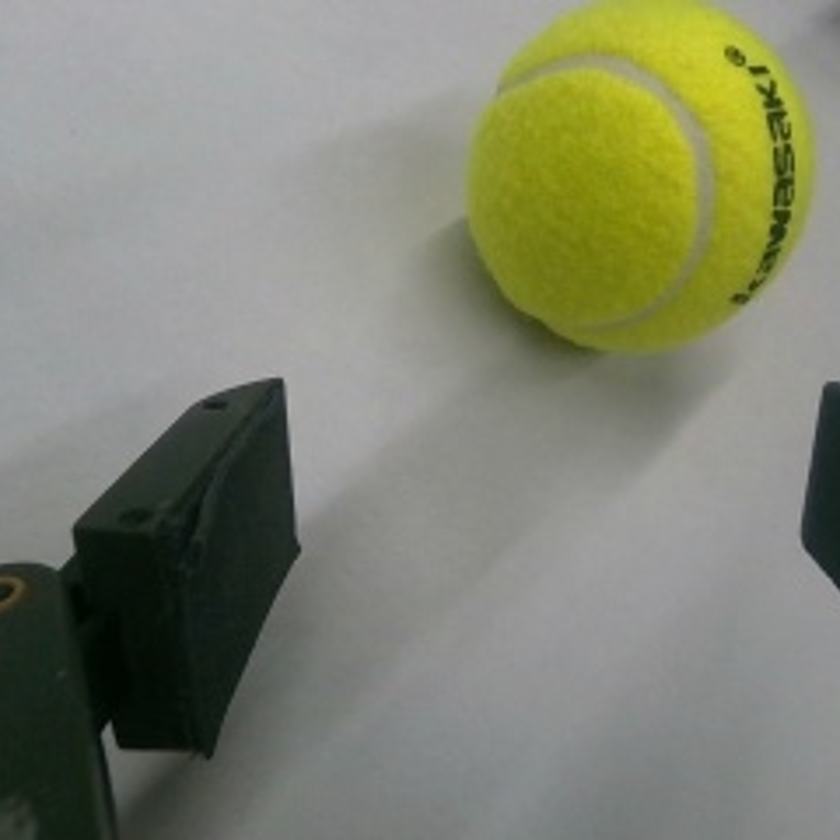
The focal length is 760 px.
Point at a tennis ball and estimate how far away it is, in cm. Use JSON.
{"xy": [638, 166], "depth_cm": 12.3}
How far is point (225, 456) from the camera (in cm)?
7.8
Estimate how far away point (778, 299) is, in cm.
21.1
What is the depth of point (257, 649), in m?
0.119
